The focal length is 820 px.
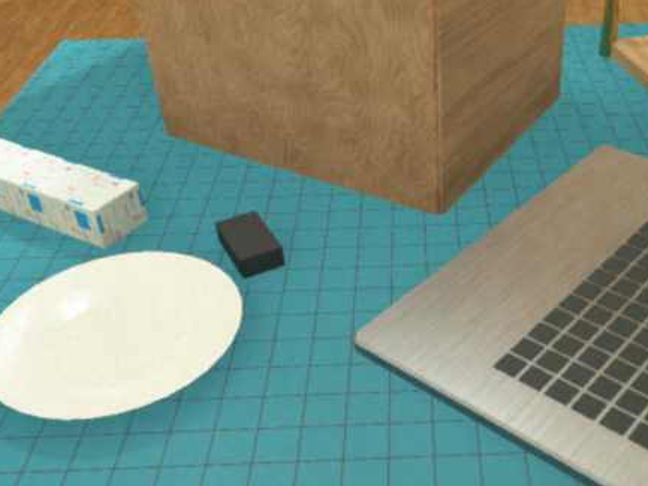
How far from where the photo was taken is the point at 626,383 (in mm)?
484

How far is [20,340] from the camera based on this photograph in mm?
582

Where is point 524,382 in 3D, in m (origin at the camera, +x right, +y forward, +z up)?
(0.123, 0.494, -0.086)

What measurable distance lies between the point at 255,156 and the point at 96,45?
0.375m

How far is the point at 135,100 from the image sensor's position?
90.5 centimetres

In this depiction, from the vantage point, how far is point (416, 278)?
24.00 inches

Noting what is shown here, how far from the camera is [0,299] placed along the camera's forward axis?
2.100 feet

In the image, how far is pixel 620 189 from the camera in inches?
26.00

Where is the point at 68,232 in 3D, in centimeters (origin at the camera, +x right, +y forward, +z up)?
(-20.4, 70.0, 0.8)

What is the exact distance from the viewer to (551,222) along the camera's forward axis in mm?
631

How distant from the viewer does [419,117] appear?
633 millimetres

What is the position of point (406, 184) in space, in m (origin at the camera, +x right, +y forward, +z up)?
(0.068, 0.678, 0.048)

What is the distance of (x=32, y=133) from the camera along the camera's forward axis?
860 millimetres
